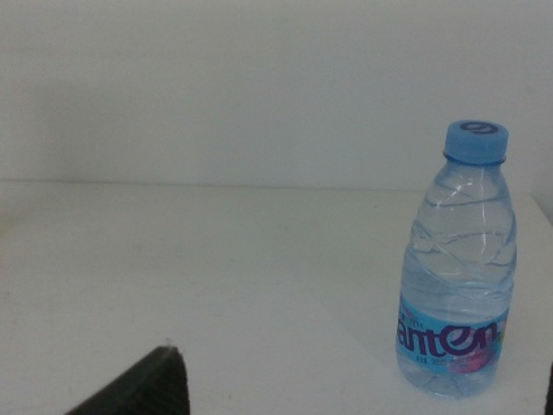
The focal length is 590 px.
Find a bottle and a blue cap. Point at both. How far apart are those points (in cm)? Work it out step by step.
Bottle: at (459, 255), depth ≈ 32.5 cm
Blue cap: at (476, 138), depth ≈ 30.1 cm
Gap across the image ≈ 6.1 cm
Depth gap = 32.5 − 30.1 = 2.4 cm
Total distance = √(gap across the image² + depth gap²) = √(6.1² + 2.4²) = 6.6 cm
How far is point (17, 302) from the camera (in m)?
0.439
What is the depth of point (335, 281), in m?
0.490
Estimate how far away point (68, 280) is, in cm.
47.0
